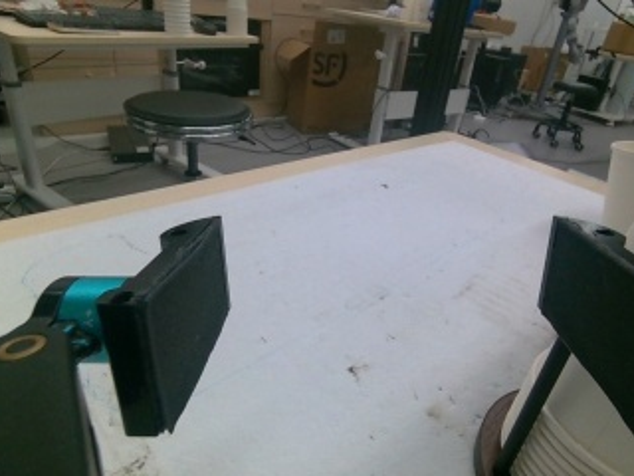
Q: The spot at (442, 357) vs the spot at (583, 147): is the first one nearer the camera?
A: yes
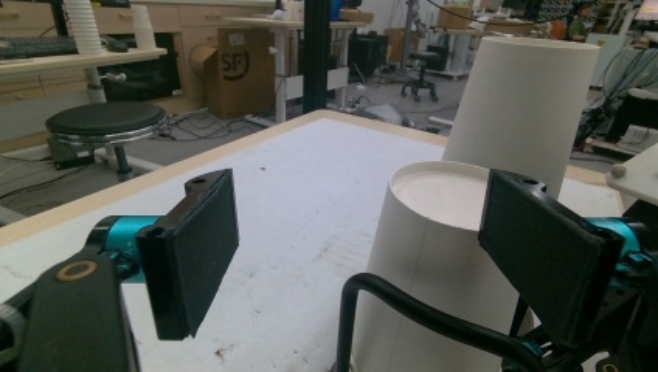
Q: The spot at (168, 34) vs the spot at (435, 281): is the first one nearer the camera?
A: no
